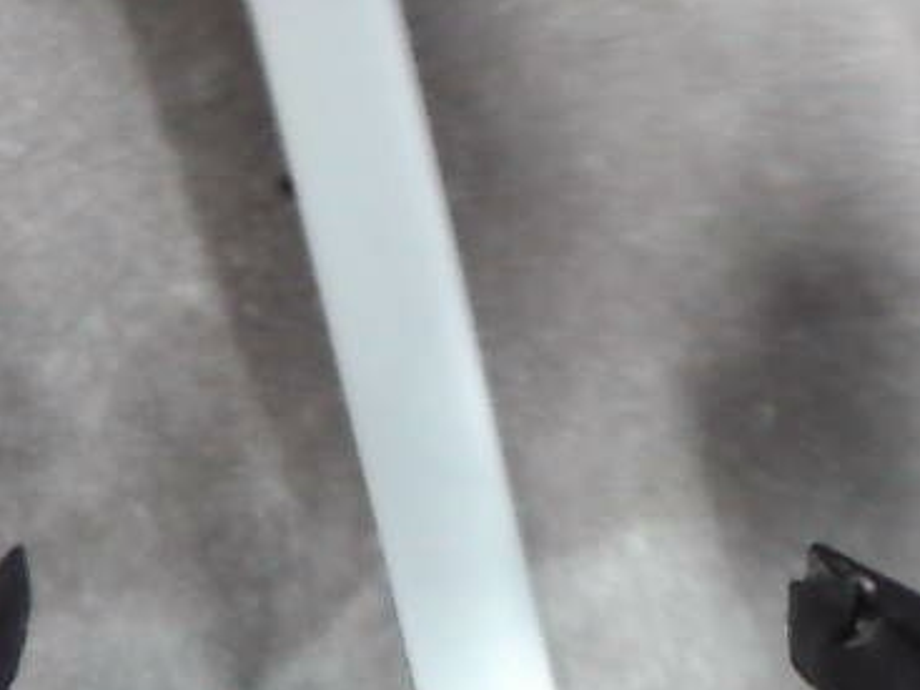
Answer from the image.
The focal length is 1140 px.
Does the extended centerline of the gripper come within 0.05 m of the handle seen at (387, 332)?
Answer:
yep
What's the approach distance from the fingertips to the handle seen at (387, 332)? Measure in meters.
Answer:
around 0.025 m
